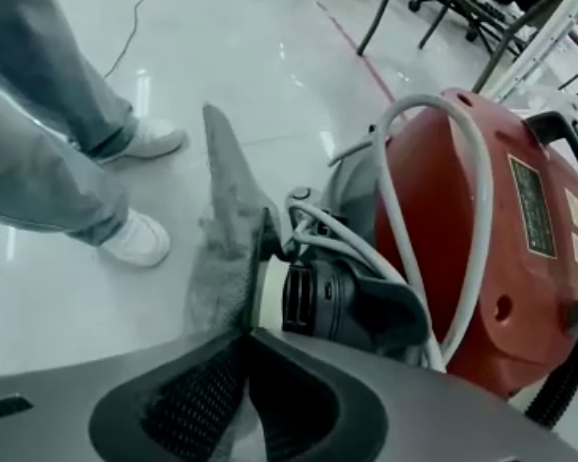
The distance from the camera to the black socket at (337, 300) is 12.5 cm.
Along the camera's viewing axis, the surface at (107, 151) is 45.1 cm out.
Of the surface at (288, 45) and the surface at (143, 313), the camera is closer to the surface at (143, 313).
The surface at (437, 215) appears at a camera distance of 11.2 cm.
